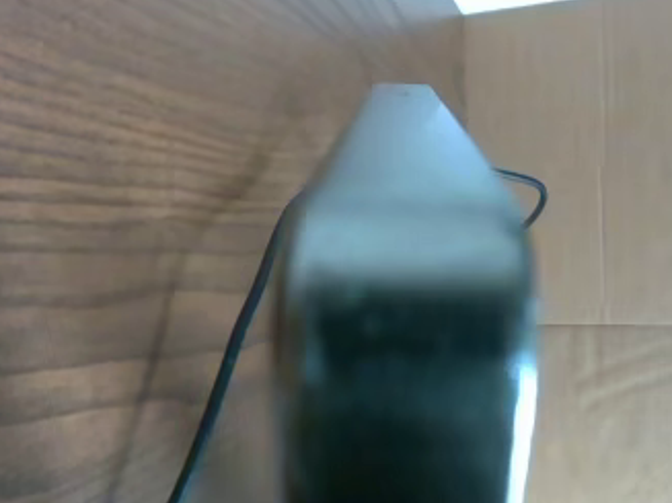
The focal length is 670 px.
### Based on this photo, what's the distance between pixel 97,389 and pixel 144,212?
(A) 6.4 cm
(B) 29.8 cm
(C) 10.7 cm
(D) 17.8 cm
(A) 6.4 cm

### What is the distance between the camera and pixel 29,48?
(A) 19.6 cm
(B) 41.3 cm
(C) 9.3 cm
(A) 19.6 cm

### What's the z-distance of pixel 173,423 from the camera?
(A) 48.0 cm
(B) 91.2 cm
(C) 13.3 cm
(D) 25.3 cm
(D) 25.3 cm

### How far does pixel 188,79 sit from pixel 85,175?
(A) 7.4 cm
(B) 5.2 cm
(A) 7.4 cm

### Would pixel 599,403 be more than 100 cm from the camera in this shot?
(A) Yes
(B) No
(B) No

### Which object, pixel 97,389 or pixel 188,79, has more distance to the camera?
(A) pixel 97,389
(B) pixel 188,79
(B) pixel 188,79

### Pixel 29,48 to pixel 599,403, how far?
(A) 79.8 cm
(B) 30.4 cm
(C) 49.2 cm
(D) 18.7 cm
(A) 79.8 cm

